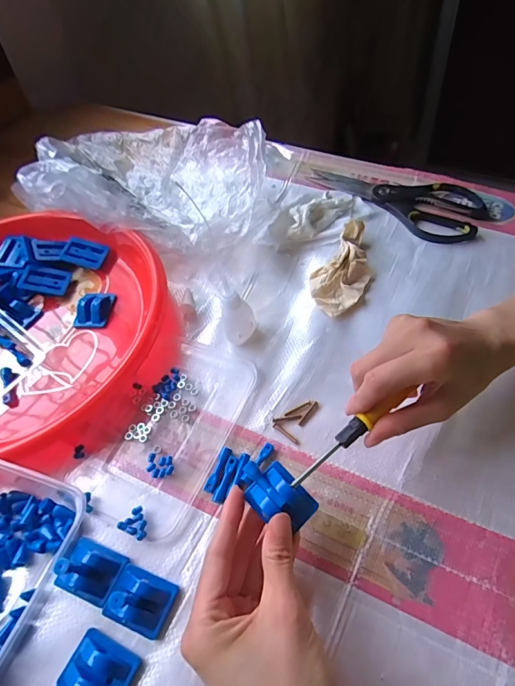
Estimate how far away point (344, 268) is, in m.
0.408
